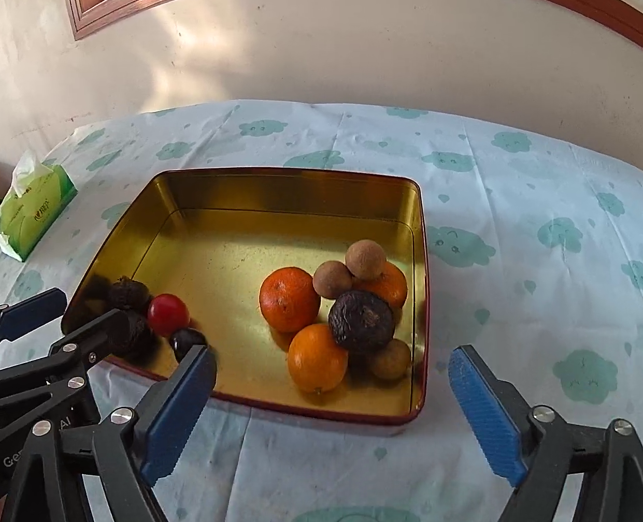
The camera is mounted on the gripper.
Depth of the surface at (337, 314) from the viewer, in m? 0.170 m.
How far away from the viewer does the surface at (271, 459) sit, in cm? 15.9 cm.
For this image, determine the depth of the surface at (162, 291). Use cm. 23.9 cm.
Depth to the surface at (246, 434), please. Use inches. 6.6 in.
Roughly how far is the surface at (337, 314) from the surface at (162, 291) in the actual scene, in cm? 15.5 cm.
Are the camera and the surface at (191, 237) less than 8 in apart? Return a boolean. False
